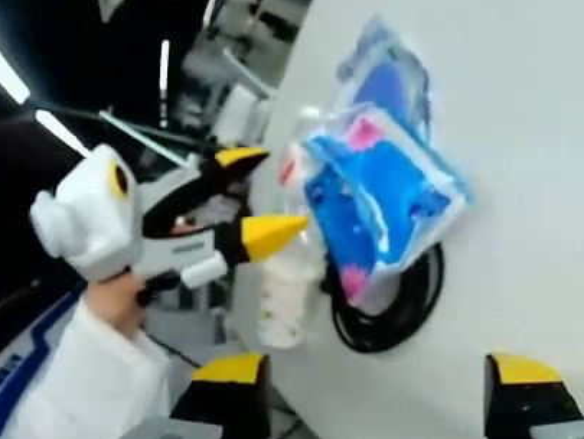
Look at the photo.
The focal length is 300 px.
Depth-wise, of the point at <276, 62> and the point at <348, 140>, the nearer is the point at <348, 140>.
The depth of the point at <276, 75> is 4.09m.
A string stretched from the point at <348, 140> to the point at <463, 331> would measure 0.17m.
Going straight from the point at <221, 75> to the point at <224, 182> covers 4.80m.
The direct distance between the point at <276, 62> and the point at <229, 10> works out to 1.11m.
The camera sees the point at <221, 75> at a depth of 4.38m.
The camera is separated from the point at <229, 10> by 3.64m.
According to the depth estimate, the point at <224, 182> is 0.27m from the camera.
